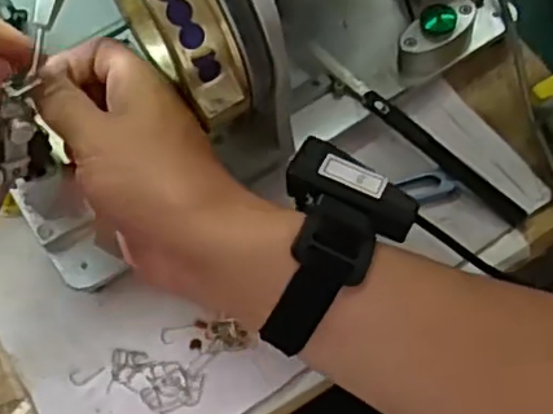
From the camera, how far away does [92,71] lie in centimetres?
41.2

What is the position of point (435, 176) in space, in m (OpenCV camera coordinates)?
(0.100, -0.019, 0.473)

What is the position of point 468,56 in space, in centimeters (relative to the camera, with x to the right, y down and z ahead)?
(13.3, -10.4, 52.5)

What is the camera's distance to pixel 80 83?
0.414 metres

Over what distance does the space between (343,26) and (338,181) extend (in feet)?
0.608

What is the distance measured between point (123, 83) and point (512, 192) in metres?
0.246

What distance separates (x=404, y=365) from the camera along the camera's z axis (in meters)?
0.388

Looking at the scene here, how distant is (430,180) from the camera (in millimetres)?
476

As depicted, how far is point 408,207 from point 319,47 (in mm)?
184

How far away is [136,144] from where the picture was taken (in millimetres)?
353

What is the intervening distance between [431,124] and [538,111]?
0.225ft

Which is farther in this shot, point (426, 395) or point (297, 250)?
point (426, 395)

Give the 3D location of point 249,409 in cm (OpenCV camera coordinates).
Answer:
(-1.5, 11.2, 42.1)

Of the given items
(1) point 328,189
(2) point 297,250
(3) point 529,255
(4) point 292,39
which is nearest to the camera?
(2) point 297,250

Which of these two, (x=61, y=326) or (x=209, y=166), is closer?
(x=209, y=166)

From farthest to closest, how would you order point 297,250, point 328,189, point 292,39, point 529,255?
point 292,39, point 529,255, point 328,189, point 297,250

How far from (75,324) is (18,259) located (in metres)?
0.064

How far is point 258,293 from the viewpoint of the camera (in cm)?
35.4

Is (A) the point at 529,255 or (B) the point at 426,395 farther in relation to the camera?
(A) the point at 529,255

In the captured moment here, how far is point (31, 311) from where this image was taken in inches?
18.64

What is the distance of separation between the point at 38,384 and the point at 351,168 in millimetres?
223

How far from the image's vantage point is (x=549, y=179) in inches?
18.71

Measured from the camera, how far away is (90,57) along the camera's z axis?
1.351 feet
